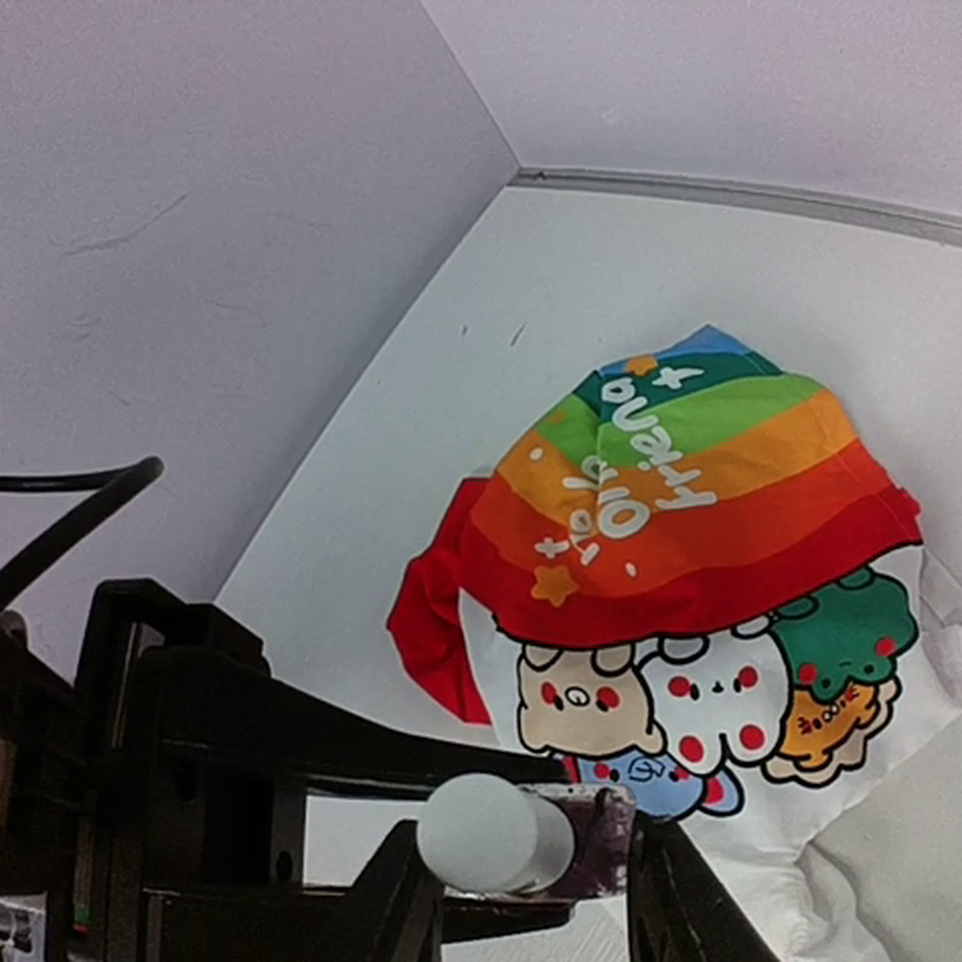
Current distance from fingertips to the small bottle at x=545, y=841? My estimate: 0.013 metres.
